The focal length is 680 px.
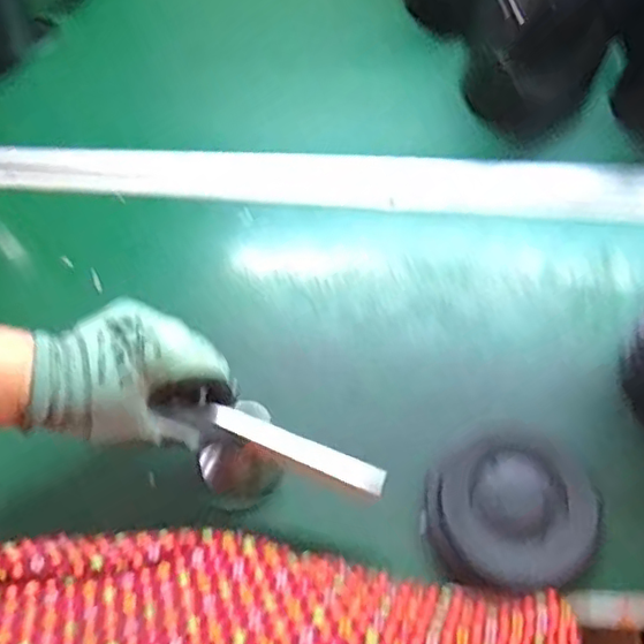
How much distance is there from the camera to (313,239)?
609mm

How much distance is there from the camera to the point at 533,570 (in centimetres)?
46.9

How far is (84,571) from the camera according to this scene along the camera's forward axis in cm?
42.3

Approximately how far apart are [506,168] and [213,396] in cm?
34.5

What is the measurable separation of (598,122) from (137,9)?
0.49 m

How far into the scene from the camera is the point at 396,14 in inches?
27.81

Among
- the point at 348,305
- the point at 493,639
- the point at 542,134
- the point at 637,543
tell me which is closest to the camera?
the point at 493,639

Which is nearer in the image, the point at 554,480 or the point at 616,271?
the point at 554,480

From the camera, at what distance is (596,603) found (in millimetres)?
477

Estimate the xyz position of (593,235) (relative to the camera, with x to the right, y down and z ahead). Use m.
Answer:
(0.245, -0.078, 0.611)

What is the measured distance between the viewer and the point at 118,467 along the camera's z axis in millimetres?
521

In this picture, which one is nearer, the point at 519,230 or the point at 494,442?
the point at 494,442

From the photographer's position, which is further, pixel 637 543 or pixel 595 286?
pixel 595 286

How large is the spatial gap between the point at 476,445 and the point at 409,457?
5.0cm

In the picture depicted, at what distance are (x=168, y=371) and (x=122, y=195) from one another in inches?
10.58

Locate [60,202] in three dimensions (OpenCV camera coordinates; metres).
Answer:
(-0.243, -0.111, 0.627)

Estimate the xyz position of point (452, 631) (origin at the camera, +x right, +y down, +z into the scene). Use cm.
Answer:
(7.2, 17.1, 38.0)

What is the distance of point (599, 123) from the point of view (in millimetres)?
662

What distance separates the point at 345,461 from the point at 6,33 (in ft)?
1.87

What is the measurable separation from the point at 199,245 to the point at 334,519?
0.891 ft

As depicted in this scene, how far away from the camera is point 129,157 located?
628mm

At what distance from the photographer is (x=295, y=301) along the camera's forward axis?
0.59 m

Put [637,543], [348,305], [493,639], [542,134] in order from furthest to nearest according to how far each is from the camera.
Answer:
[542,134]
[348,305]
[637,543]
[493,639]
